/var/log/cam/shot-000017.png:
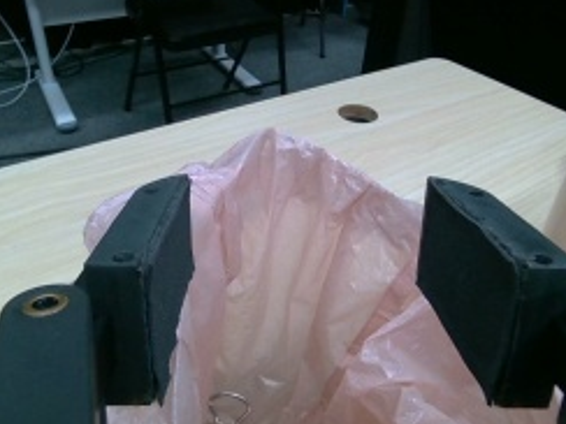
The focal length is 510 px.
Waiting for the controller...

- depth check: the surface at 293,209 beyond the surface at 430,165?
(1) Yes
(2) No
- 2
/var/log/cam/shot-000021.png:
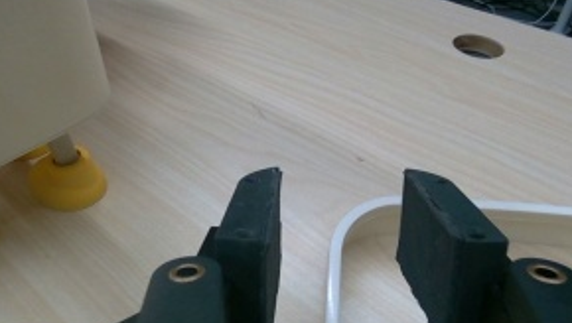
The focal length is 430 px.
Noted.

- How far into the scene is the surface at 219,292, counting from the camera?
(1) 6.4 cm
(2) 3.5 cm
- 1
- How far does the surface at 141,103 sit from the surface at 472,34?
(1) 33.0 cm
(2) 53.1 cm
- 1
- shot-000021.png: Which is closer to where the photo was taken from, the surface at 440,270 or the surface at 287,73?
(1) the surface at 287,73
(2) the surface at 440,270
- 2
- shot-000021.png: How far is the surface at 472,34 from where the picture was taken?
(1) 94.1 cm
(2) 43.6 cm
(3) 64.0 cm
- 2
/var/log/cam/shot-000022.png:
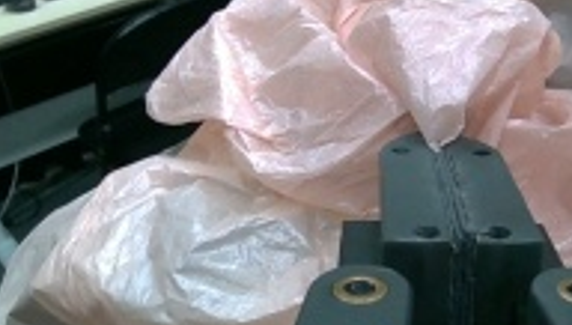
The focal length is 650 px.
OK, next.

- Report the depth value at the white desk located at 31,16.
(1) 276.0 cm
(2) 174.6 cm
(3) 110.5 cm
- 2
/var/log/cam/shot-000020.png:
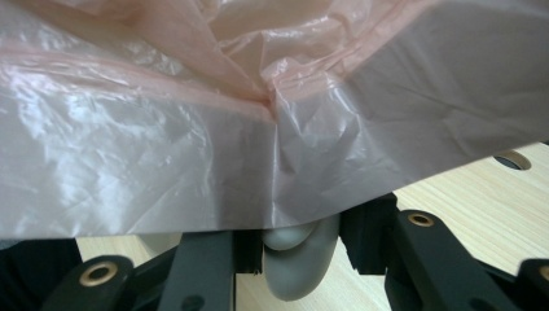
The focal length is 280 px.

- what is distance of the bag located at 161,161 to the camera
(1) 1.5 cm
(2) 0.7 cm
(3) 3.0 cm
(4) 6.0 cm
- 4
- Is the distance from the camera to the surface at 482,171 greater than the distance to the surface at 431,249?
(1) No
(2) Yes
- 2
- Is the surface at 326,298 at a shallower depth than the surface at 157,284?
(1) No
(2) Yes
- 1
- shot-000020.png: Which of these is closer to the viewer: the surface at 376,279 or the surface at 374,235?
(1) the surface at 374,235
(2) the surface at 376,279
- 1
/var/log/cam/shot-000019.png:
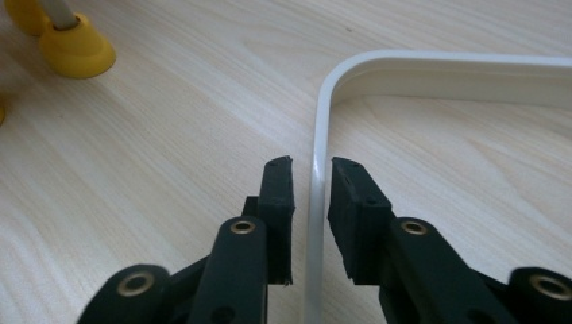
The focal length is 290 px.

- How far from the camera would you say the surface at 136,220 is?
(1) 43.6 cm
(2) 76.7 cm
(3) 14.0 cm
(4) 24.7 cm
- 3
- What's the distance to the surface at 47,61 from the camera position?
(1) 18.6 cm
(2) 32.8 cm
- 1
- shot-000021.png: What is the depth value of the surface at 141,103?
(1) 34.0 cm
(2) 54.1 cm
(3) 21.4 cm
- 1
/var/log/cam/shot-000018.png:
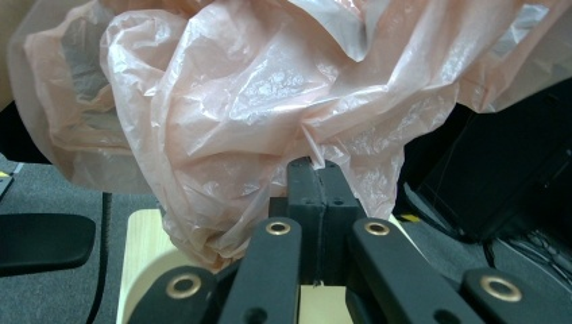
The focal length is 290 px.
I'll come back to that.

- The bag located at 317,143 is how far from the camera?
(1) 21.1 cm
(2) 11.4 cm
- 2
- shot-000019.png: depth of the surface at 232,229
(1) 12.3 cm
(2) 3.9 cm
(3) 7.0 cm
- 3
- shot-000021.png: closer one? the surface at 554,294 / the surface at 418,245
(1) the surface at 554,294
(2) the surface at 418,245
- 1
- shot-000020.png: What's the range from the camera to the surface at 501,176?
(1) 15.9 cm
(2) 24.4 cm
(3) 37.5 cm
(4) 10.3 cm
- 3
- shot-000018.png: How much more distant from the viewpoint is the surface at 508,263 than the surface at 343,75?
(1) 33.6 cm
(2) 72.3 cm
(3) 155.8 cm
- 3
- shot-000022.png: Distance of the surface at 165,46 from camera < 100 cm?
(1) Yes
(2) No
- 2
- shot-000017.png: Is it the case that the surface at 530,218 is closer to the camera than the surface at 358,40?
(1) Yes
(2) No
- 1
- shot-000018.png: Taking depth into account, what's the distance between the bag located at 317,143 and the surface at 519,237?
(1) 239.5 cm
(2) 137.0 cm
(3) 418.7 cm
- 1
